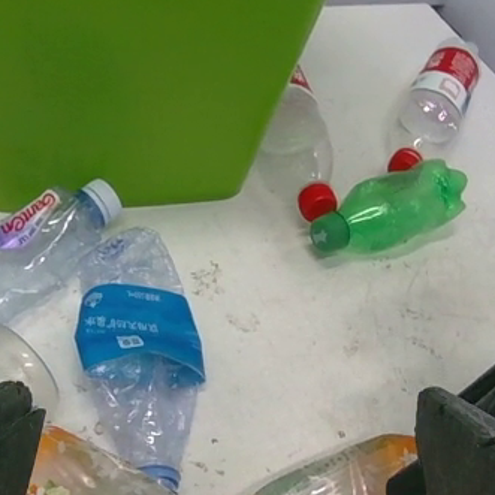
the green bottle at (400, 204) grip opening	6.1 cm
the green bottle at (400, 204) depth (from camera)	55.1 cm
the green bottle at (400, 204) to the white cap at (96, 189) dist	25.3 cm
